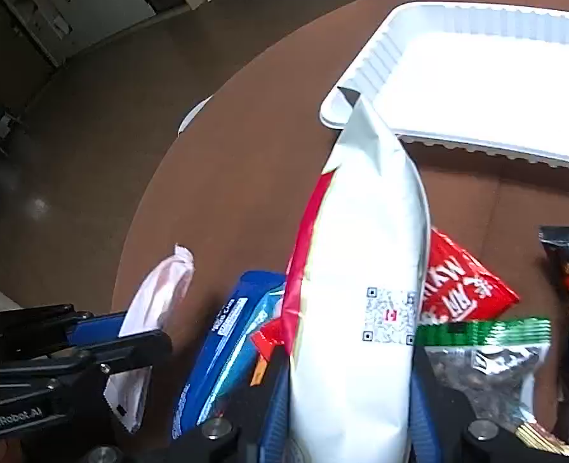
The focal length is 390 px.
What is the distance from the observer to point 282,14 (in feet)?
6.168

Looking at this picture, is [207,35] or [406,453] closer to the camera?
[406,453]

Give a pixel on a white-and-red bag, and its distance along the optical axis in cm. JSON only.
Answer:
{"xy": [365, 288], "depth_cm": 9.8}

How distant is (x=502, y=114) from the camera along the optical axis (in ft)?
0.835

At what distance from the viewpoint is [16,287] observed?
1.775 metres

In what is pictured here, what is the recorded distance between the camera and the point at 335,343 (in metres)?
0.095

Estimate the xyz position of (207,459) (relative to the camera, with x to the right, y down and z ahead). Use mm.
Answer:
(-16, 42, 64)

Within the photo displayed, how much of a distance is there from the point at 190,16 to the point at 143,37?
2.083 ft

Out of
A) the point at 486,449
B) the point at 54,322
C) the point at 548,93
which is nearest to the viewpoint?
the point at 486,449

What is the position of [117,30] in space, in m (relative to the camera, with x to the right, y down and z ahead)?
(-1.820, -2.083, 3.415)

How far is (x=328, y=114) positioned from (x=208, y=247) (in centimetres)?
14.1

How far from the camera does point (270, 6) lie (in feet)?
6.758

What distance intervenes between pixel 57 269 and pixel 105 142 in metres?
0.817

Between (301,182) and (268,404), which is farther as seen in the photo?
(301,182)

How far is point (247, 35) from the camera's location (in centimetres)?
189.9

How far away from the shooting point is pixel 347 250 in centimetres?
10.2

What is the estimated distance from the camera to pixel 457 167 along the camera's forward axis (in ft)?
0.818

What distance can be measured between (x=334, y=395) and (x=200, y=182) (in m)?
0.311
